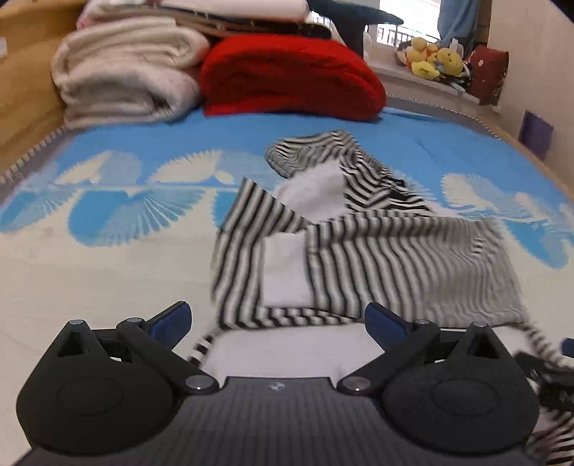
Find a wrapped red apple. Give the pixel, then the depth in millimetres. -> No wrapped red apple visible.
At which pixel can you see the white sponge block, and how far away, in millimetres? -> Not visible.
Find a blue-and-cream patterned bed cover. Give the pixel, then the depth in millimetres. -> [107, 272], 308 mm
